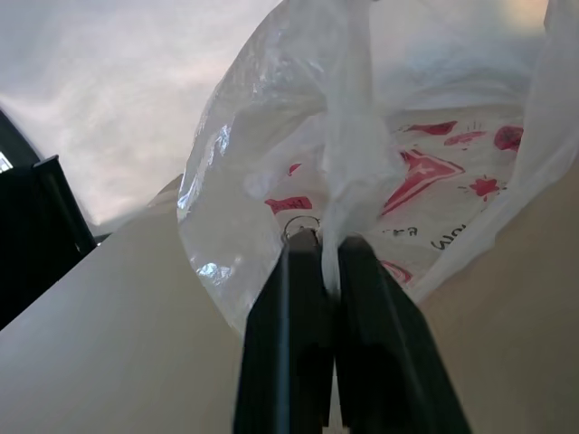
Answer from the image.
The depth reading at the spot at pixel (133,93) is 0.80 meters.
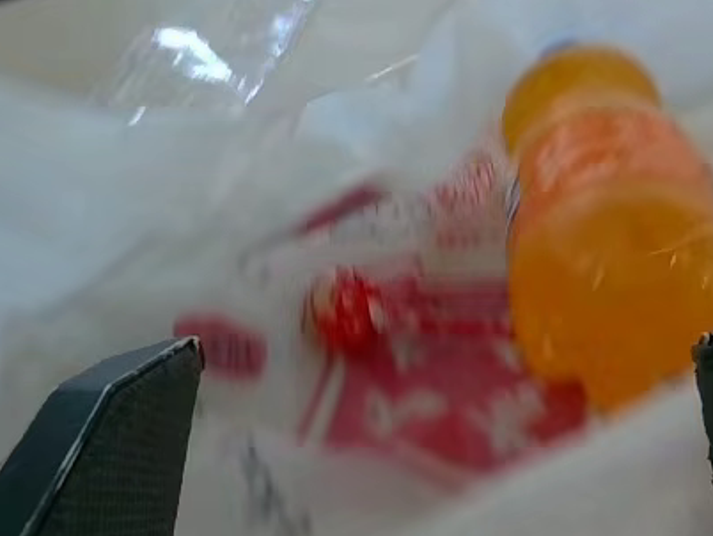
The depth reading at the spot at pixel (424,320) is 0.23 meters.
